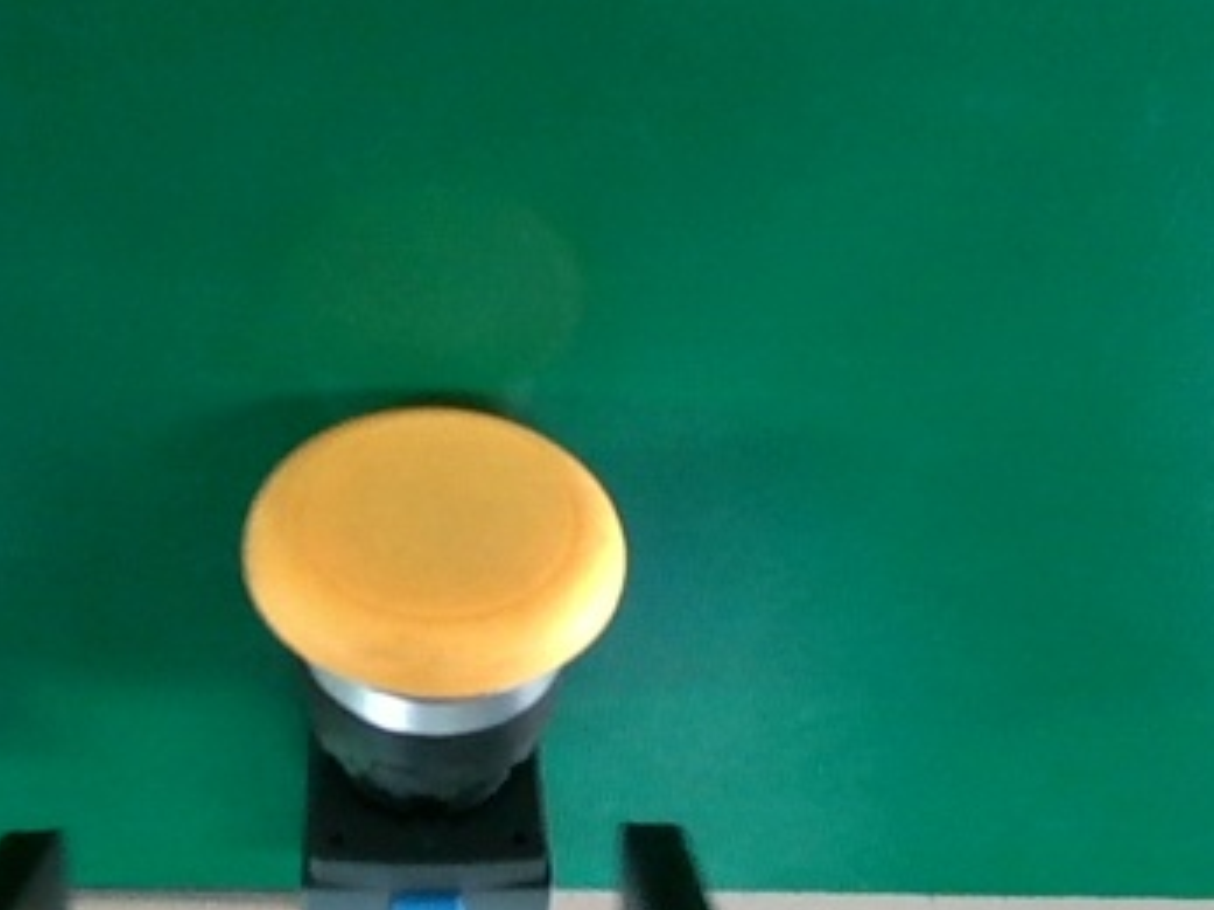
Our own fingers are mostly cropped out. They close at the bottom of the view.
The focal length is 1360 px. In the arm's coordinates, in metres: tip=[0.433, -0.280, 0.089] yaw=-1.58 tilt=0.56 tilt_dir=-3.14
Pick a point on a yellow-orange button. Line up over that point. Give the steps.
Yellow-orange button: pixel (428, 558)
Going straight down, the gripper lands at: (345, 888)
Offset right in the image ≈ 0.011 m
Offset up in the image ≈ 0.047 m
Image right, in the arm's axes = (cos(yaw), sin(yaw)) = (cos(-1.58), sin(-1.58)) = (-0.009, -1.000)
Image up, in the arm's axes = (-sin(yaw), cos(yaw)) = (1.000, -0.009)
Move = offset right × image right + offset up × image up = 0.011 × (-0.009, -1.000) + 0.047 × (1.000, -0.009) = (0.047, -0.011) m
Goal = tip + move = (0.433, -0.280) + (0.047, -0.011) = (0.480, -0.291) m
Length of the move = √(0.047² + (-0.011)²) = 0.048 m
Lined up to begin with (within 0.02 m)? 0.048 ≥ 0.02, so no
